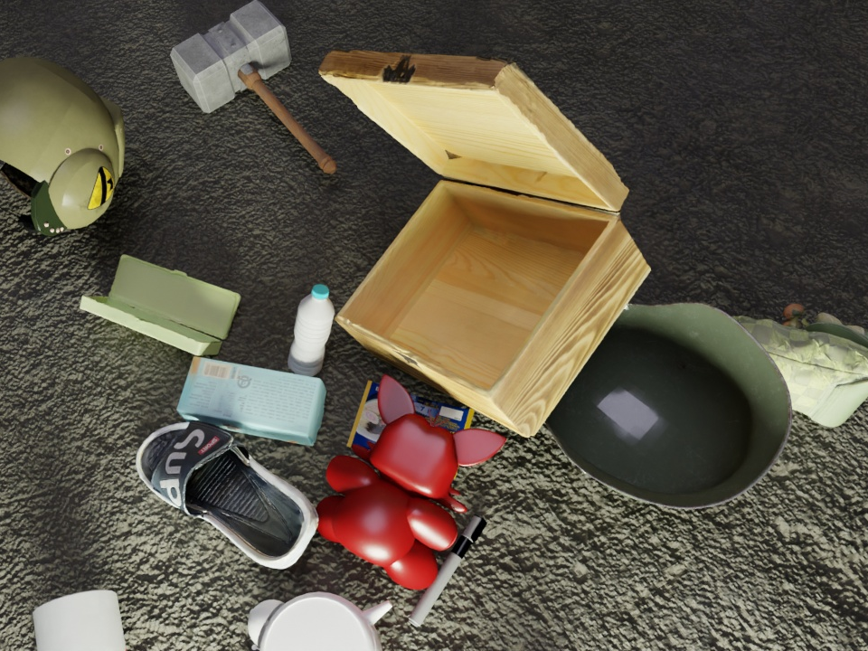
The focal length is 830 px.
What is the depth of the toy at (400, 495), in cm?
91.9
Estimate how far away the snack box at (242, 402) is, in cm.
102.9
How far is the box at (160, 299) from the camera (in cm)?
109.0
